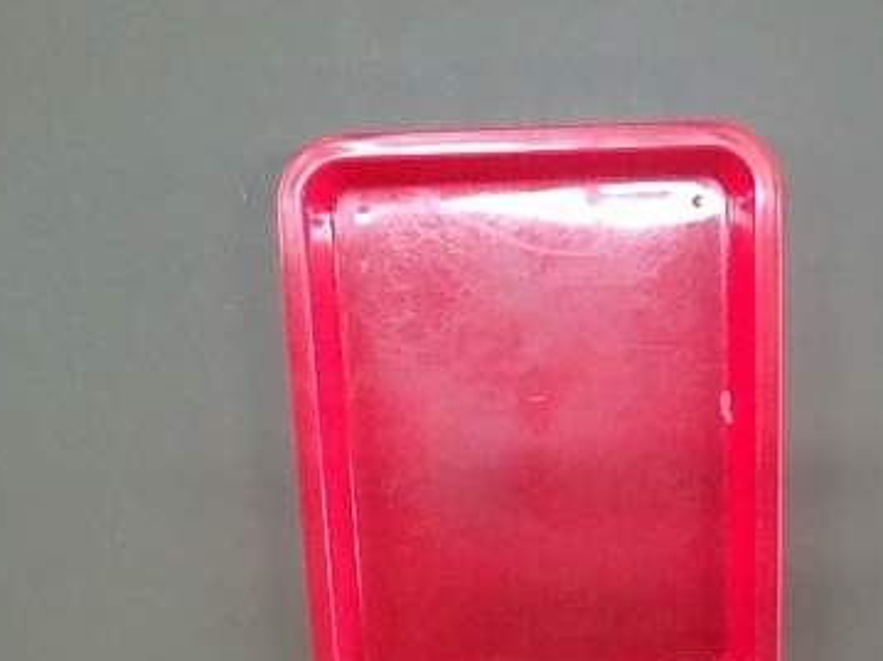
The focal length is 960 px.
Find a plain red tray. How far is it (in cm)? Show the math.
Location: (534, 315)
Edges: (297, 434), (779, 421)
Apparent size = √((779 - 297)² + (434 - 421)²) = 482 px
Physical size ≈ 26.4 cm
Distance = focal length · physical size / apparent size = 960 · 26.4 / 482 = 52.6 cm
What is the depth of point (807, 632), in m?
0.568
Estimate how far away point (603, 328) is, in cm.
53.7
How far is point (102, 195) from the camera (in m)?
0.527
